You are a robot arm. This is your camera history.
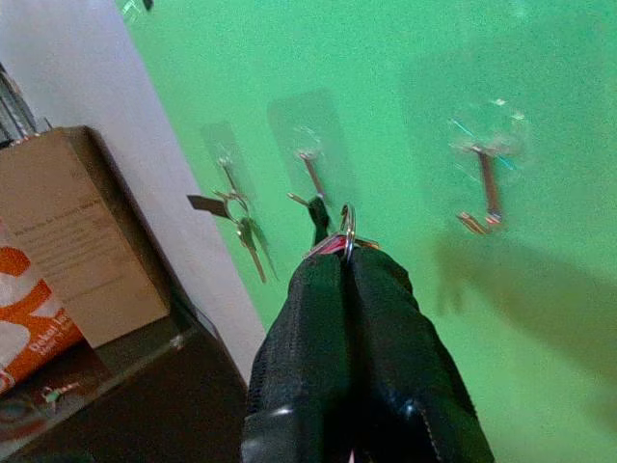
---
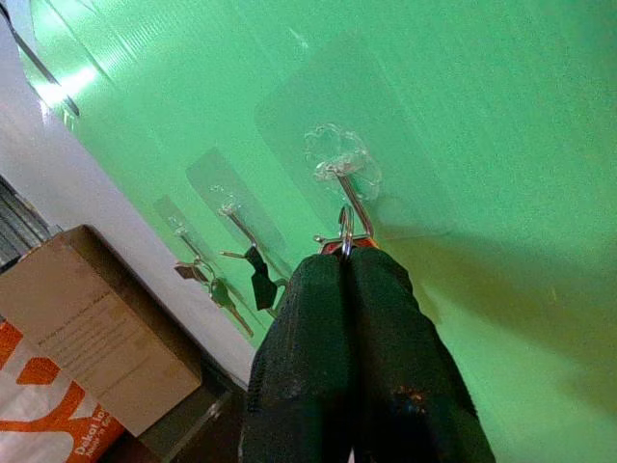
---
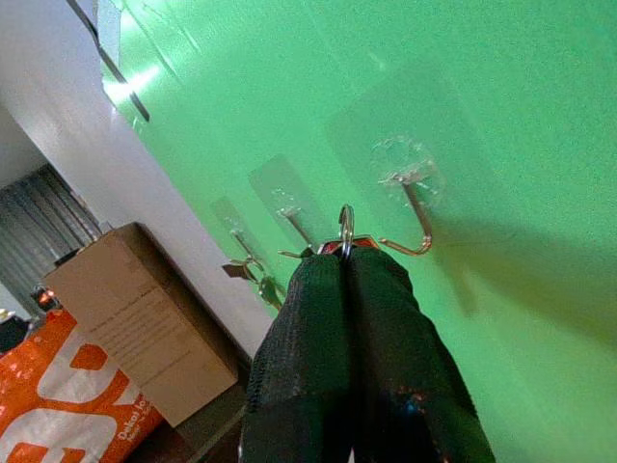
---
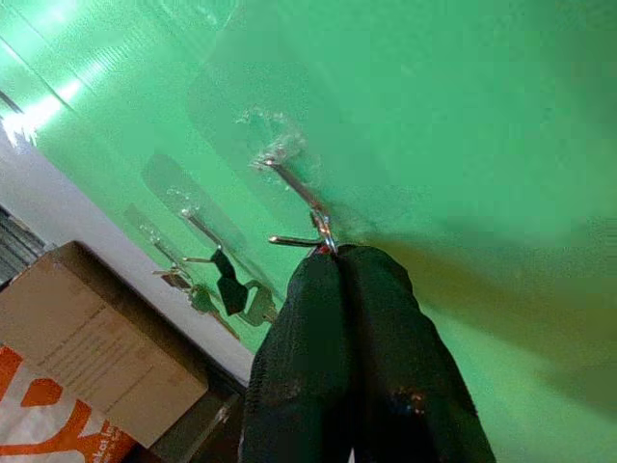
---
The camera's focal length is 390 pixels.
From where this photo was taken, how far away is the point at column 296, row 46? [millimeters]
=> Looking through the camera, the point at column 296, row 46 is about 76 mm away.
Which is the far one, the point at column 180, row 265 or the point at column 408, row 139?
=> Of the point at column 180, row 265 and the point at column 408, row 139, the more remote from the camera is the point at column 180, row 265.
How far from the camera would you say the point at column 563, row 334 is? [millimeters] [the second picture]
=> Relative to the camera, the point at column 563, row 334 sits at a depth of 98 mm.
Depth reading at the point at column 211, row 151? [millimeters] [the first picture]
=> Along the camera's viewing axis, the point at column 211, row 151 is 288 mm out.
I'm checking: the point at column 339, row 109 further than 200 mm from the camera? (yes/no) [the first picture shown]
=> No
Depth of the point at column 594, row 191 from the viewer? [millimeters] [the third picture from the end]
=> In camera coordinates, the point at column 594, row 191 has a depth of 72 mm.
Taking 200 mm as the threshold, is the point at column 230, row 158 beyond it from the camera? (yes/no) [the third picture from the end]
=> No
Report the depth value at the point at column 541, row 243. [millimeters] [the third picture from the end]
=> In camera coordinates, the point at column 541, row 243 has a depth of 86 mm.
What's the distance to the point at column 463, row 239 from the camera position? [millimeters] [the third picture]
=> Looking through the camera, the point at column 463, row 239 is about 116 mm away.
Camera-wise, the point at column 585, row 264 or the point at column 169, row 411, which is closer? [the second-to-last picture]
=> When the point at column 585, row 264 and the point at column 169, row 411 are compared by distance to the camera, the closer is the point at column 585, row 264.
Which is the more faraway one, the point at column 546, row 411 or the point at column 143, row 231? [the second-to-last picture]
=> As for the point at column 546, row 411 and the point at column 143, row 231, the farther away is the point at column 143, row 231.
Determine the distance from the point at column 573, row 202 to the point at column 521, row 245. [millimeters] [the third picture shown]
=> In the real scene, the point at column 573, row 202 and the point at column 521, row 245 are separated by 19 mm, point to point.
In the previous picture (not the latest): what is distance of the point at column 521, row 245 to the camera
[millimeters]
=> The point at column 521, row 245 sits 102 mm from the camera.
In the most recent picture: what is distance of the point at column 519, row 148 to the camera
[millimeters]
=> The point at column 519, row 148 sits 65 mm from the camera.
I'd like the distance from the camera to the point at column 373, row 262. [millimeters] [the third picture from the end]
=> The depth of the point at column 373, row 262 is 92 mm.
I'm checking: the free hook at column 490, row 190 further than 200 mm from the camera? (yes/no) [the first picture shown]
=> No
